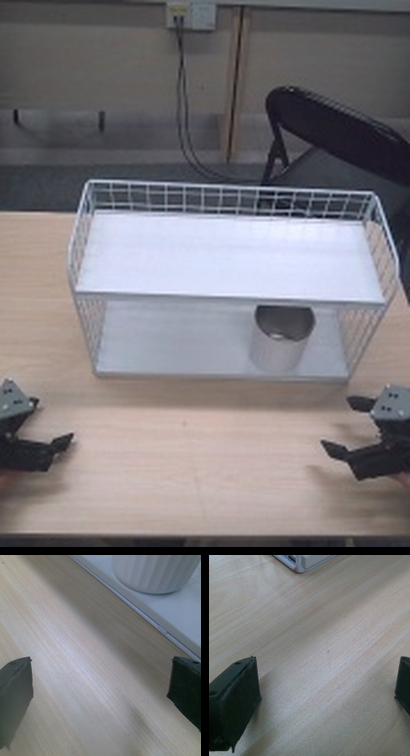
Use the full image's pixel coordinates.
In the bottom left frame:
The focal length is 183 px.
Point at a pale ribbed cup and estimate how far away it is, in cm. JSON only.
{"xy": [154, 568], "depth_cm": 15.1}
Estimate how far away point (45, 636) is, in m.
0.167
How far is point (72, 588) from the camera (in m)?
0.205
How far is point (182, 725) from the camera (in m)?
0.126
